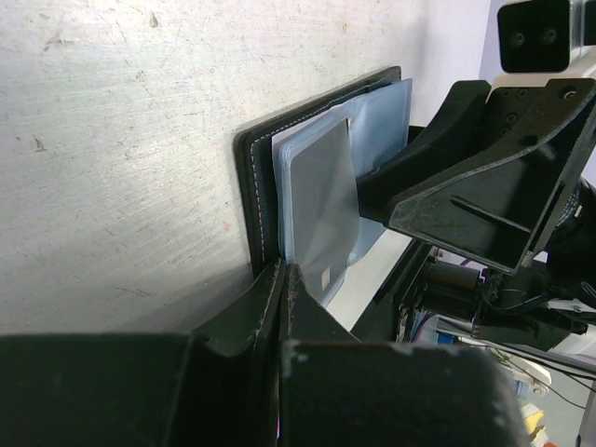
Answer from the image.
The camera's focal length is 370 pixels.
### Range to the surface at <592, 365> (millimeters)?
The estimated depth of the surface at <592, 365> from the camera is 629 millimeters.

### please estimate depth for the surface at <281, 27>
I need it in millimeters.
The depth of the surface at <281, 27> is 126 millimeters.

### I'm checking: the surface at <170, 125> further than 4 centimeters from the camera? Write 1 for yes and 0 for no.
1

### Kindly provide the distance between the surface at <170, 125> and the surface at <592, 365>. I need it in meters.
The straight-line distance between the surface at <170, 125> and the surface at <592, 365> is 0.810 meters.

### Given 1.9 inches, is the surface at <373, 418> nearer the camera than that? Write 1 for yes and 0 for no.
1

